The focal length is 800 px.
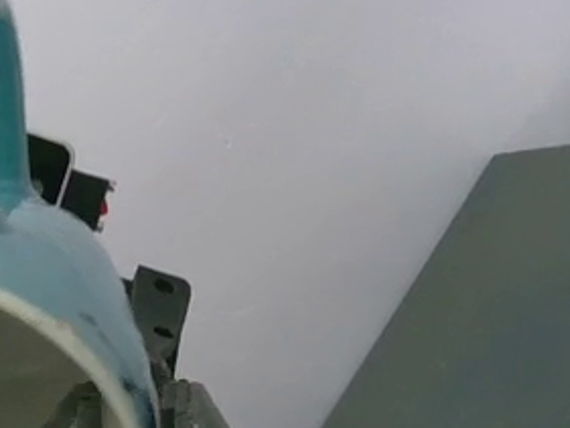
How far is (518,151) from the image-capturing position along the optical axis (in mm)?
769

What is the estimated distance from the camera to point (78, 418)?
12.1cm

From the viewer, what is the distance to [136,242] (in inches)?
26.39

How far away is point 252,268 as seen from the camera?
0.70 m

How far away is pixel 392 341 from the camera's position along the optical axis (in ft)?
2.30

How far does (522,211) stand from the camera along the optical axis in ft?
2.15

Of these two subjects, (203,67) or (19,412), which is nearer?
(19,412)

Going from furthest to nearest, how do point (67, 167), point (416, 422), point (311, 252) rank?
point (311, 252)
point (416, 422)
point (67, 167)

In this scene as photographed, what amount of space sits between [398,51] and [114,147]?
10.39 inches

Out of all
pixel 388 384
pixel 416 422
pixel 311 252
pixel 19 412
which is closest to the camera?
pixel 19 412

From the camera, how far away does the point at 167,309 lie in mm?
271

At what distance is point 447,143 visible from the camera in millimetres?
750

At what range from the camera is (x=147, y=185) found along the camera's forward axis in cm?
67.3

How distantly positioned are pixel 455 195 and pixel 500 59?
5.02 inches

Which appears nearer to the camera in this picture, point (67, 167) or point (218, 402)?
point (67, 167)

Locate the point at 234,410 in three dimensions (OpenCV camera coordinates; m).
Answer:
(-0.045, 0.175, 0.696)

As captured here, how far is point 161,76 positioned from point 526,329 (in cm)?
35.0

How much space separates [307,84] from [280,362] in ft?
0.80

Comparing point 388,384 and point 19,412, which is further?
point 388,384

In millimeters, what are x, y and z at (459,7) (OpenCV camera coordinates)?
(150, -180, 751)

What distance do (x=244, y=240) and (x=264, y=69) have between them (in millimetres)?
146

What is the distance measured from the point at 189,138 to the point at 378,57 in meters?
0.18

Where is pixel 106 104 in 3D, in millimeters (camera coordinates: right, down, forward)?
(-149, -91, 663)
